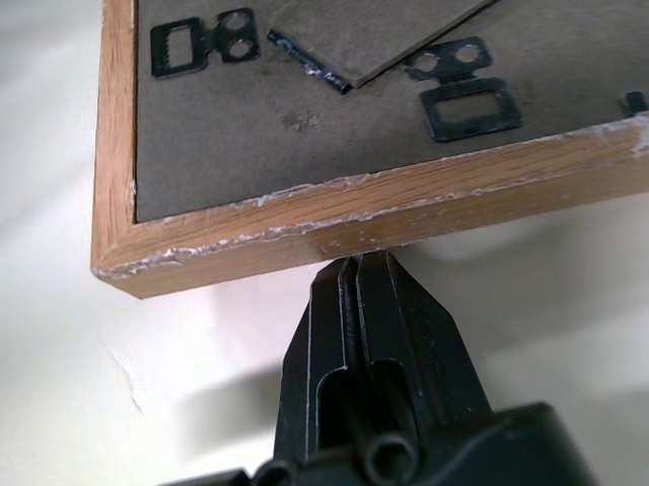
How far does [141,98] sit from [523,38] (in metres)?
0.09

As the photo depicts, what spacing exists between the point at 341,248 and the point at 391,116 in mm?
31

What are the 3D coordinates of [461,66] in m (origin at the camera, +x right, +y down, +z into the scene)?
(0.032, -0.039, 0.089)

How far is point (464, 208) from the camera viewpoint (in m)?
0.08

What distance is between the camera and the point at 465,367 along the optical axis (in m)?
0.06

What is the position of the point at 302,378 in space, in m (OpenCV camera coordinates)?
(-0.003, 0.023, 0.067)

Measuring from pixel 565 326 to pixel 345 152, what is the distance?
0.07 meters

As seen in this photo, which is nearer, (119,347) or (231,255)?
(231,255)

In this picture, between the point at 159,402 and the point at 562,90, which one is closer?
the point at 562,90

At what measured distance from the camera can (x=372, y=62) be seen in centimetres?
9.3

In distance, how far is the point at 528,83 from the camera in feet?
0.27

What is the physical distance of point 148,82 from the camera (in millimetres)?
96

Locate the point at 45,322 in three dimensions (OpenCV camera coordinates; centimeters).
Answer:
(-8.5, 2.5, 12.3)

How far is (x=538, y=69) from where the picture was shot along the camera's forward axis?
84 mm

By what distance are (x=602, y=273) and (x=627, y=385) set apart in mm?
28

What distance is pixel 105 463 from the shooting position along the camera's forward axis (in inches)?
4.22

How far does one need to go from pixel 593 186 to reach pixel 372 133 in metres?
0.04

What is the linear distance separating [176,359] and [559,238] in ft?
0.37

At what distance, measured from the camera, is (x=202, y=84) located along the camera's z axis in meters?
0.09

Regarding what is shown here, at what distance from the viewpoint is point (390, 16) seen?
9.8cm

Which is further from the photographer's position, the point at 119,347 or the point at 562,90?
the point at 119,347
